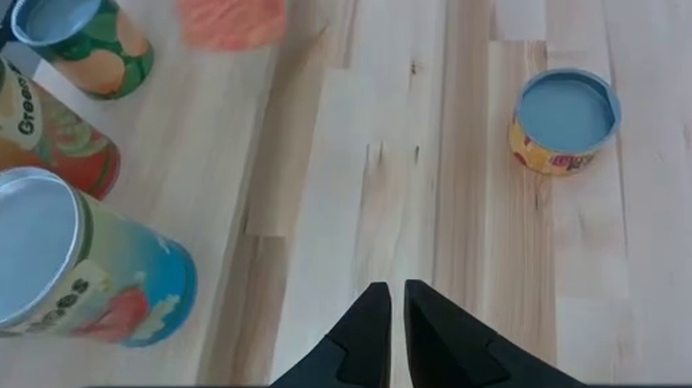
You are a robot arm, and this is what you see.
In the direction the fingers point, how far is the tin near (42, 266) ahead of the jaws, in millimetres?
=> ~62 millimetres.
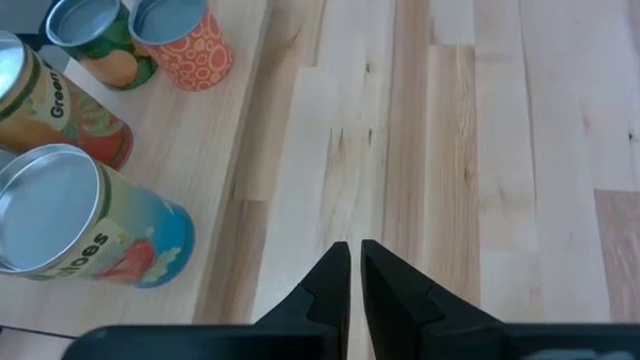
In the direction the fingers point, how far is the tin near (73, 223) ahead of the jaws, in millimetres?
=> ~61 millimetres.
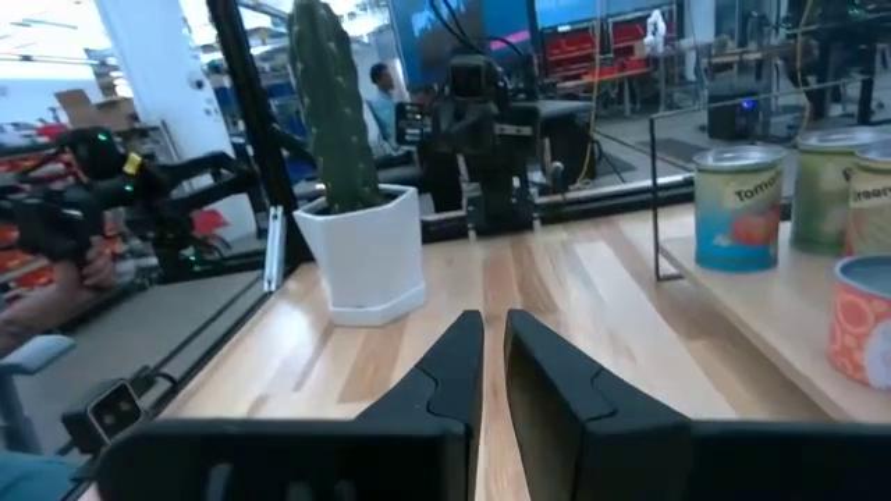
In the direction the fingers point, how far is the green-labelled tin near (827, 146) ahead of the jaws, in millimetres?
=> ~285 millimetres.
